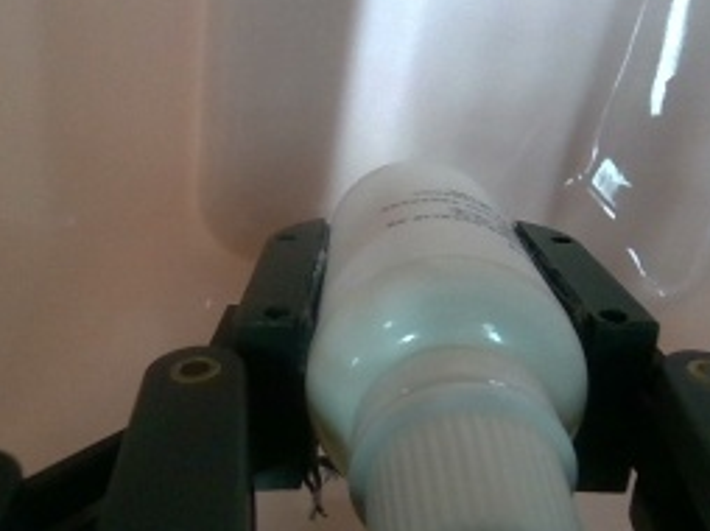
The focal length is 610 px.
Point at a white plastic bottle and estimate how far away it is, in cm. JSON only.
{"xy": [445, 359], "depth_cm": 6.9}
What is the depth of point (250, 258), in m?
0.172
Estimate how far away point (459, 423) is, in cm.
6.2
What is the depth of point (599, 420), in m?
0.080
